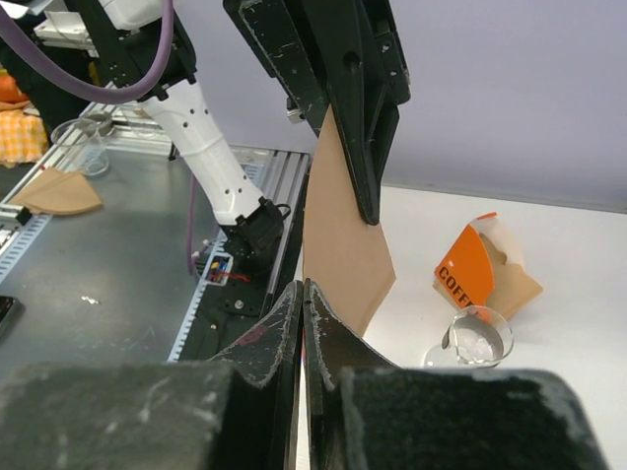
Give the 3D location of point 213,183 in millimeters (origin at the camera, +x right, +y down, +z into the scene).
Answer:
(-136, -70, 526)

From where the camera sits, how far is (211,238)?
0.720 metres

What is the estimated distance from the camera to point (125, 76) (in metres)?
0.433

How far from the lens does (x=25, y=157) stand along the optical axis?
1.969m

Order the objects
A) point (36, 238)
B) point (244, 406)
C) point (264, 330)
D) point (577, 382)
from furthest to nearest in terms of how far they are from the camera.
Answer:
point (36, 238)
point (577, 382)
point (264, 330)
point (244, 406)

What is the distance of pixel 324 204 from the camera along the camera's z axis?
17.3 cm

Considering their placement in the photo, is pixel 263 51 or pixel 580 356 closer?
pixel 263 51

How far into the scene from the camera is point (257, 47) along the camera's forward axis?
0.189 m

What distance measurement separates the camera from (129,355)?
1.906 ft

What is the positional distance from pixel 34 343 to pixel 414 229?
66.7cm

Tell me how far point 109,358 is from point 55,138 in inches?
23.74

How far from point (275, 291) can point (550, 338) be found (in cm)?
44.5

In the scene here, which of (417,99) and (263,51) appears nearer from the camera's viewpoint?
(263,51)

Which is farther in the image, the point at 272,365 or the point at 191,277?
the point at 191,277

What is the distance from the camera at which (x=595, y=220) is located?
2.462 feet

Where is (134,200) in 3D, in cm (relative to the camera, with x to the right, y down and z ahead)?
(-36.4, -7.0, 78.2)

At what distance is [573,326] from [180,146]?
2.137 feet

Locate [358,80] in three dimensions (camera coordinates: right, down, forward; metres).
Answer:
(0.021, -0.073, 0.183)

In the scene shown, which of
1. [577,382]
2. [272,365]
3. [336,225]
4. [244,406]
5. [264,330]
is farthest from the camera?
[577,382]

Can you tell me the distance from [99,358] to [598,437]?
0.713 metres

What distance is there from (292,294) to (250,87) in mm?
727

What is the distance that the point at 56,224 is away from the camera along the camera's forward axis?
0.741 metres

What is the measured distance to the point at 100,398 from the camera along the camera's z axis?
31 mm
